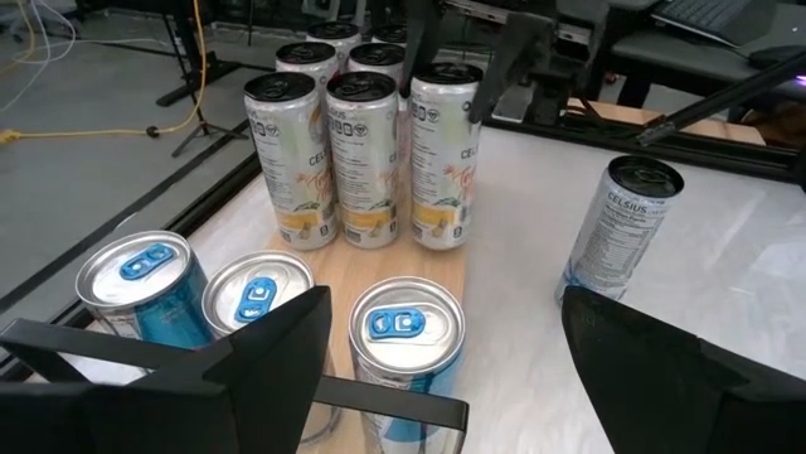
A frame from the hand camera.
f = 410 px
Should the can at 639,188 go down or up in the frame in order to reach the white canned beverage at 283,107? up
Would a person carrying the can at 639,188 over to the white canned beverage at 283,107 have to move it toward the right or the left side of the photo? left
